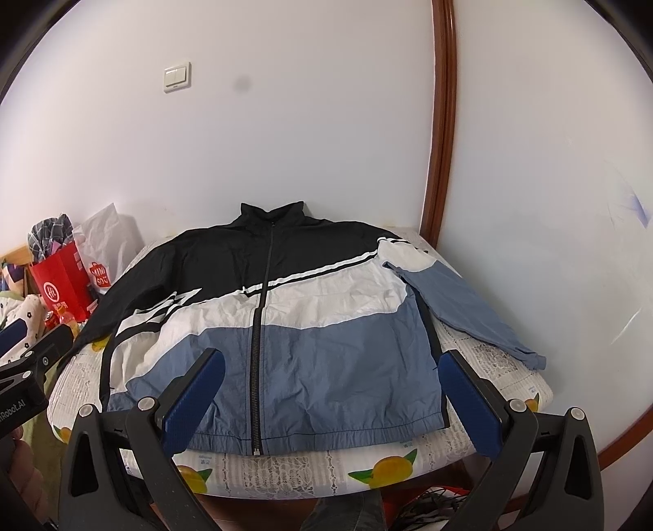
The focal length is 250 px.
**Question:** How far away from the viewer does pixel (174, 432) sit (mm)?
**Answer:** approx. 59 millimetres

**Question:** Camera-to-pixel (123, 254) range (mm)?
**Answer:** approx. 617 millimetres

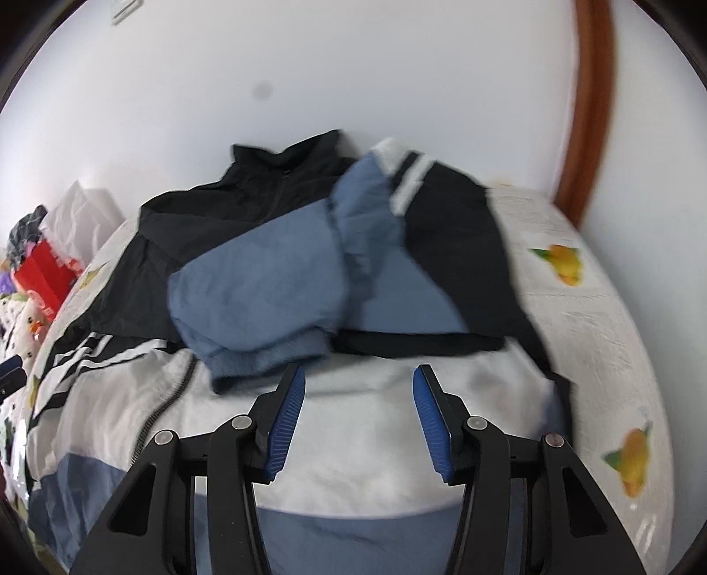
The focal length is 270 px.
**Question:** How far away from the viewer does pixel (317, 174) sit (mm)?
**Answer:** approx. 373 millimetres

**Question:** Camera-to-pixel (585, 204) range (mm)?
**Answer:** approx. 344 millimetres

